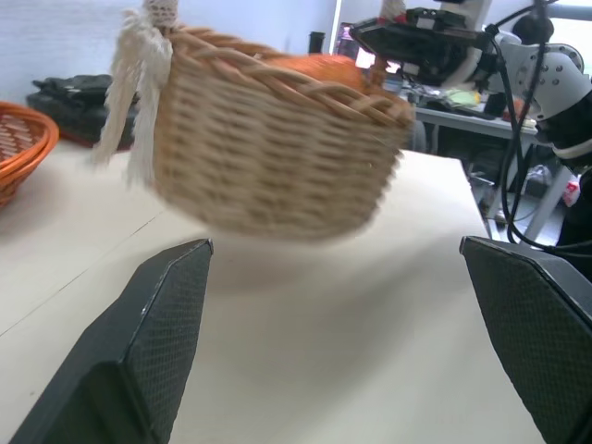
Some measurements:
the spot at pixel [566, 387] depth from viewpoint: 0.063 m
range to the spot at pixel [153, 223]: 0.379 m
the spot at pixel [474, 275] distance to camera: 0.094 m
the spot at pixel [299, 180] rearward offset from the spot at pixel [166, 340]: 0.149 m
depth at the spot at pixel [191, 320]: 0.083 m
the spot at pixel [482, 301] camera distance: 0.091 m
